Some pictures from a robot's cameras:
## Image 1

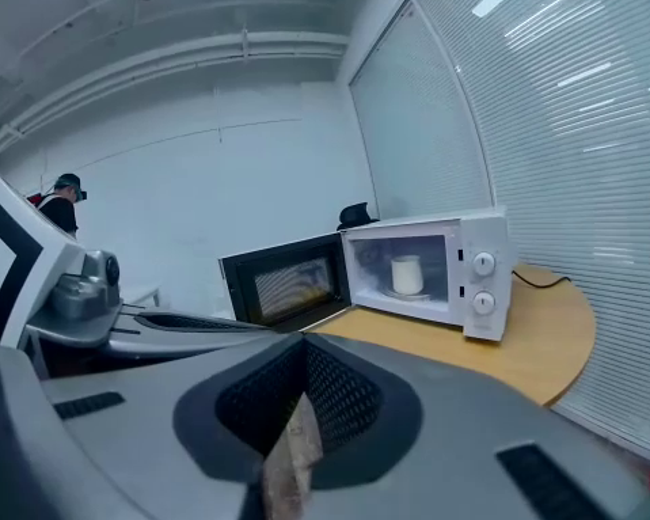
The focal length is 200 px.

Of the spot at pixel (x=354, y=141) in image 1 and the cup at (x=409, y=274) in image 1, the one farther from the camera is the spot at pixel (x=354, y=141) in image 1.
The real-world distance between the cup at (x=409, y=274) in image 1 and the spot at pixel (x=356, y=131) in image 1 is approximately 1.96 meters.
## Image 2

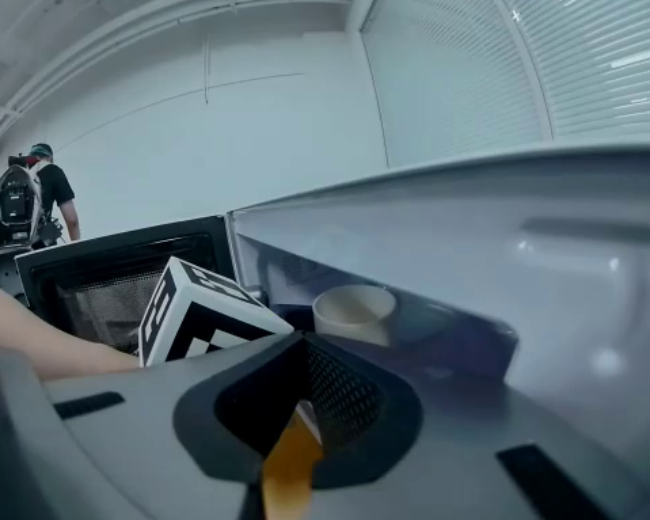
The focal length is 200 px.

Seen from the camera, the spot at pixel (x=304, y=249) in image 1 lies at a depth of 0.57 meters.
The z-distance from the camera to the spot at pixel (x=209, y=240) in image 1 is 1.88 meters.
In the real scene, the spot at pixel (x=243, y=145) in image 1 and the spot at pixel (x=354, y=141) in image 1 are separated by 1.21 meters, point to point.
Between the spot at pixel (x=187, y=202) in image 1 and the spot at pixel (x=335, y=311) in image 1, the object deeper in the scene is the spot at pixel (x=187, y=202) in image 1.
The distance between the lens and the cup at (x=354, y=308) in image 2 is 0.23 meters.
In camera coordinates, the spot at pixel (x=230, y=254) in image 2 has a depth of 0.28 meters.
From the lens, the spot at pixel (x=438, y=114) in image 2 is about 0.84 meters away.
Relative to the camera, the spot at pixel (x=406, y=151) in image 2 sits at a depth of 1.22 meters.
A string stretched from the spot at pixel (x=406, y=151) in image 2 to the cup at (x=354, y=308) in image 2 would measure 1.36 meters.
